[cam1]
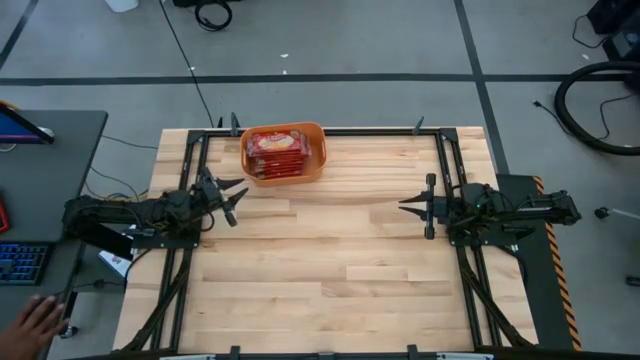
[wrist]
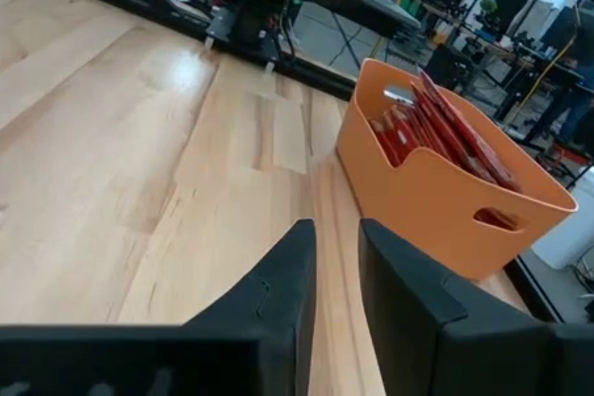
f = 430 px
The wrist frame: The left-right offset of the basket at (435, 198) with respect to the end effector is 0.107 m to the right.
